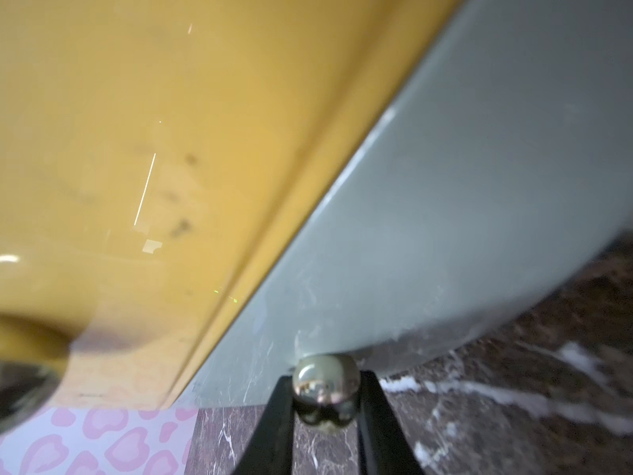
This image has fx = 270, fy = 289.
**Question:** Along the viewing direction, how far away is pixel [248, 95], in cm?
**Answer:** About 4 centimetres.

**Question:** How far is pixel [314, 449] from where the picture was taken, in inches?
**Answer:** About 7 inches.

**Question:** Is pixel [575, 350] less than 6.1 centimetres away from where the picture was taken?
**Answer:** No.

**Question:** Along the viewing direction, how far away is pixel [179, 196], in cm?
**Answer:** About 4 centimetres.

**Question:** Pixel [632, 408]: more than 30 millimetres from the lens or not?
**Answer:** Yes.

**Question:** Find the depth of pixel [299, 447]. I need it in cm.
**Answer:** About 7 centimetres.

